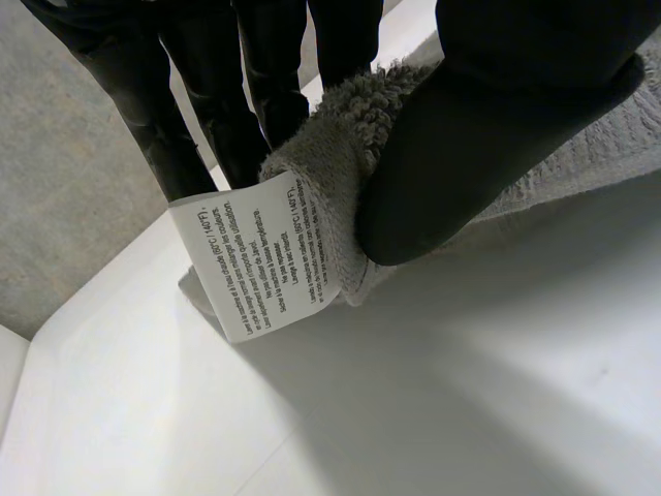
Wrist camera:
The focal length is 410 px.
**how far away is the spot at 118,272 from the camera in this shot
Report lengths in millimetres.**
583 mm

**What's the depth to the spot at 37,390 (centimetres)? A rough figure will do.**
45 cm

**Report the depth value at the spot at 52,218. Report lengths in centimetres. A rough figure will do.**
59 cm

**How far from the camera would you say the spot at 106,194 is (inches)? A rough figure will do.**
24 in

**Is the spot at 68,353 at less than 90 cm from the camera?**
yes

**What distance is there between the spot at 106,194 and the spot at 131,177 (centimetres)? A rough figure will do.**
4 cm

